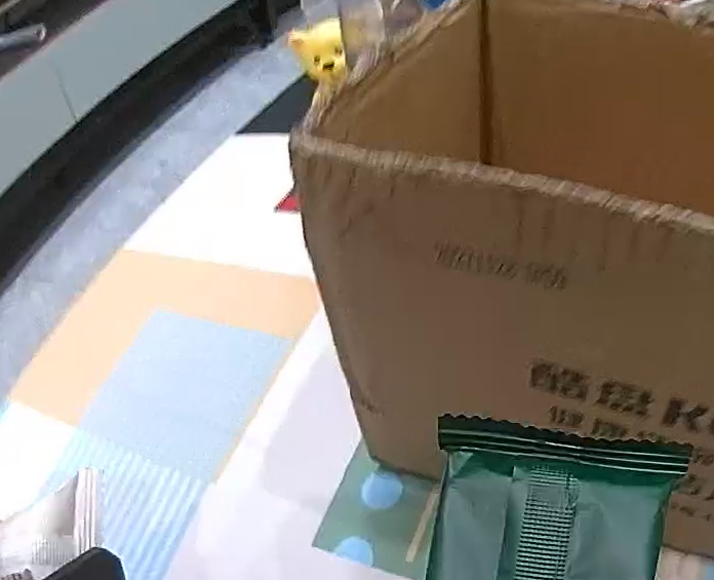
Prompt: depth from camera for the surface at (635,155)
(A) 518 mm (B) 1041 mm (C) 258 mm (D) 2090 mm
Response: (C) 258 mm

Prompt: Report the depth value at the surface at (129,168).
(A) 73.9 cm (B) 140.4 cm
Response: (B) 140.4 cm

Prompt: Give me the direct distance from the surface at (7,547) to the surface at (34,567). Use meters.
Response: 0.013 m

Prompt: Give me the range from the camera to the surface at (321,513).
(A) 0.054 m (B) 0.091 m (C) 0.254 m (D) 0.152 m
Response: (C) 0.254 m

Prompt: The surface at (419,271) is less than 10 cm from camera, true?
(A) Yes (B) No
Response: (B) No

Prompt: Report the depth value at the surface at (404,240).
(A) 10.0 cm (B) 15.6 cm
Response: (B) 15.6 cm

